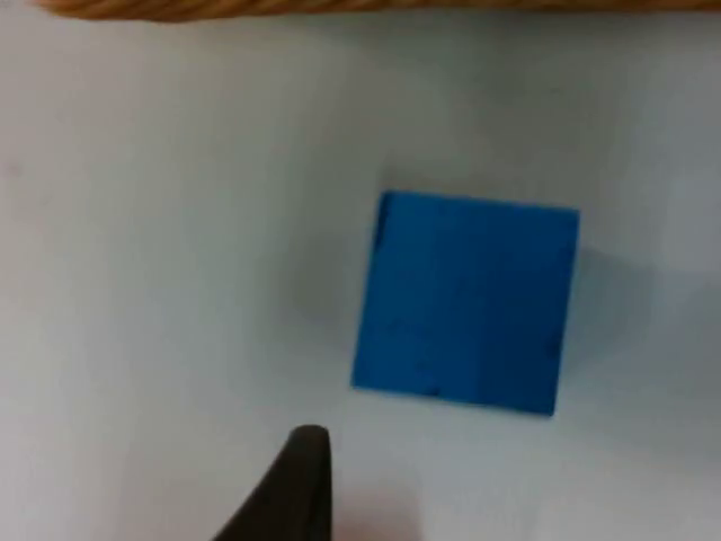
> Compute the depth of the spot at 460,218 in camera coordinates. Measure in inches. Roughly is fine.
7 inches
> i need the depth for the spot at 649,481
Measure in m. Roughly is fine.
0.20 metres
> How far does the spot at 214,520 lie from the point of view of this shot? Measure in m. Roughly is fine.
0.22 metres
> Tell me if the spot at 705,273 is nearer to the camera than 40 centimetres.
yes
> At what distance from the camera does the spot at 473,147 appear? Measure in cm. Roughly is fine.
22 centimetres
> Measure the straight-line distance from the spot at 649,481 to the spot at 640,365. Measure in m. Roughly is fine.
0.03 metres
